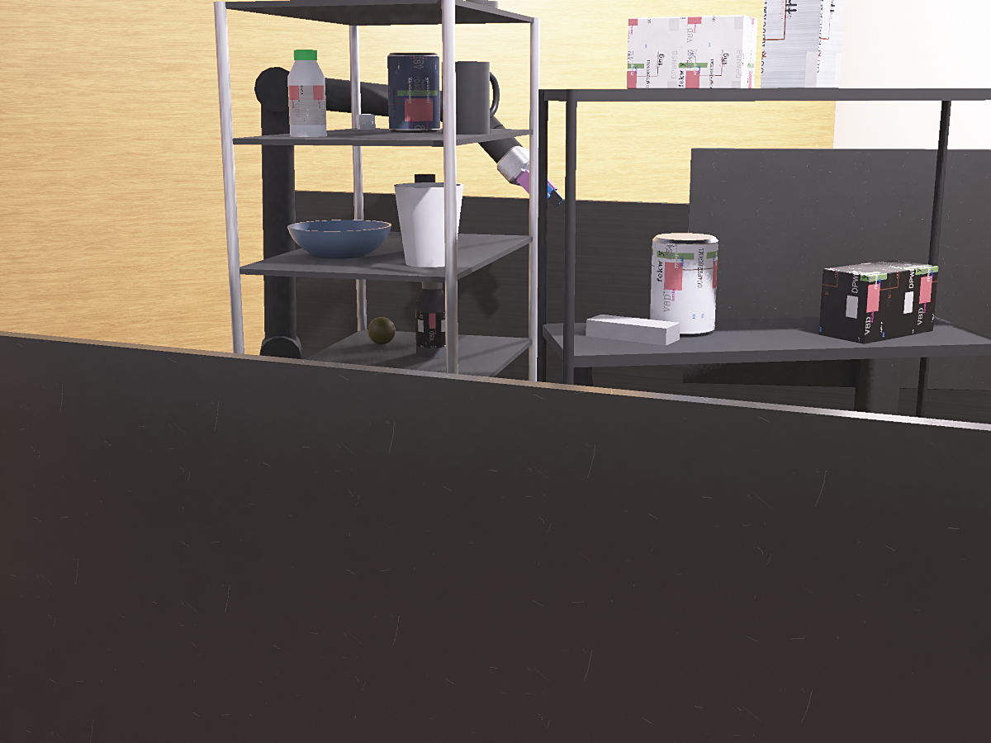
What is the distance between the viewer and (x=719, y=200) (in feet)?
5.41

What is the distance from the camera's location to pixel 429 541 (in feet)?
3.94

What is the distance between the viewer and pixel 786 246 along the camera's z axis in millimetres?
1654

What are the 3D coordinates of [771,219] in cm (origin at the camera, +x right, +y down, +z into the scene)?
(38.4, -21.2, 164.8)

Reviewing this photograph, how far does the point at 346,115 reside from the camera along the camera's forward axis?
13.774 ft

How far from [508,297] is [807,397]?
0.61m

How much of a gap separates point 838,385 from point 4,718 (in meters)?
1.20

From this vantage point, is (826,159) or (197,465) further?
(826,159)

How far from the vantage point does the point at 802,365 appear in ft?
5.54

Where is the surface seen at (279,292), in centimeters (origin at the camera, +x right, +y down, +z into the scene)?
(-36.1, -13.2, 198.0)

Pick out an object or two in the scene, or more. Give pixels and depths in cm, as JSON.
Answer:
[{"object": "block", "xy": [633, 329], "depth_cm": 131.4}, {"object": "bottle", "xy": [430, 321], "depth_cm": 174.8}]

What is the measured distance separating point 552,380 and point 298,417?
1183mm

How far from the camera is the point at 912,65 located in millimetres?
4696

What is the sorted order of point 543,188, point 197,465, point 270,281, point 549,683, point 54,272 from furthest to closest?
point 54,272
point 270,281
point 543,188
point 197,465
point 549,683

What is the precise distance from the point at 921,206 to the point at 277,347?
103.5 cm

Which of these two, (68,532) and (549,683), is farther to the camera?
(68,532)

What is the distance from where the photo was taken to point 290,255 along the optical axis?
1645 mm

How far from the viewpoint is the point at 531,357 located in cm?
189.7
